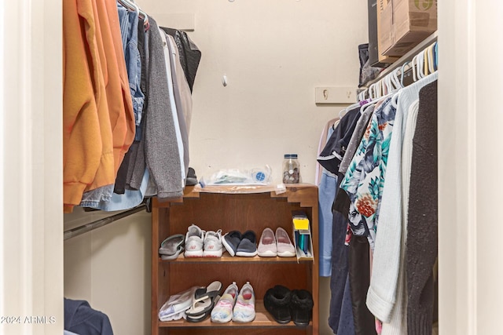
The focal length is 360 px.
Prompt: Work out how far the plastic bag @ (x=239, y=177) is from the camera's viewpoint.
Response: Estimated at 1.71 m.

Prompt: What is the depth value of the spot at pixel (x=37, y=213)?
Response: The camera is 0.59 m from the spot at pixel (x=37, y=213).

Prompt: 2 m — is the blue garment @ (x=325, y=216) closer than that to the camera?
Response: Yes

Prompt: What is the depth value of the spot at pixel (x=352, y=85)?
Response: The depth is 1.87 m.

Prompt: distance camera the spot at pixel (x=215, y=43)
Response: Depth: 1.88 m.

Prompt: Does the spot at pixel (x=332, y=79) lie beyond 0.87 m of the camera?
Response: Yes

